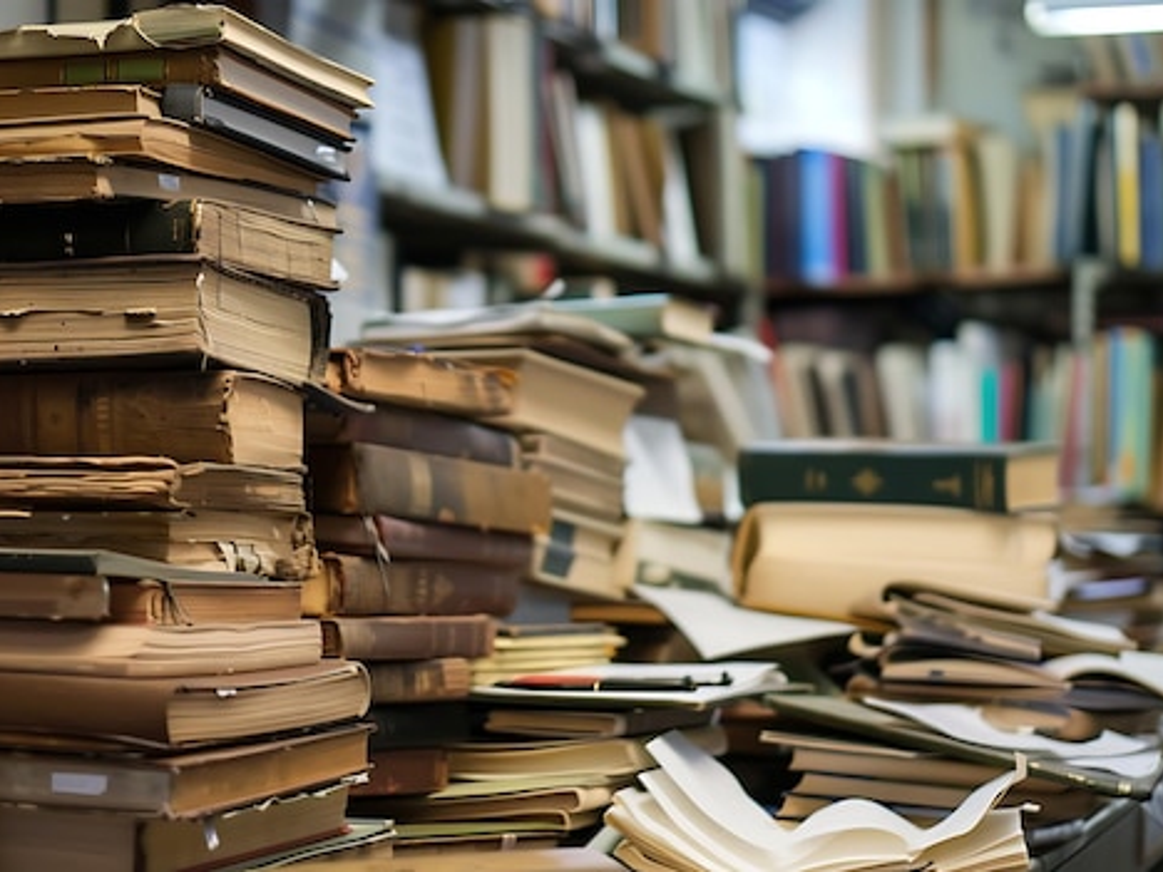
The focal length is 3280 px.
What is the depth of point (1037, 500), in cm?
249.7
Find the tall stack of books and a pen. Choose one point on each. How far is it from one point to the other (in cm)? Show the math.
Tall stack of books: pixel (416, 542), depth ≈ 200.7 cm
Pen: pixel (610, 684), depth ≈ 208.1 cm
Difference across the image ≈ 15.2 cm
Depth difference = 208.1 - 200.7 = 7.4 cm
Distance = √(difference across the image² + depth difference²) = √(15.2² + 7.4²) = 16.9 cm
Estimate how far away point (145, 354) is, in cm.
177.1
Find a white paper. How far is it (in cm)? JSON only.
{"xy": [734, 622], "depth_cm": 236.0}
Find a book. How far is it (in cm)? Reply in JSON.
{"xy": [53, 316], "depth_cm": 179.2}
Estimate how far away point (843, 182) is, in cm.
457.6
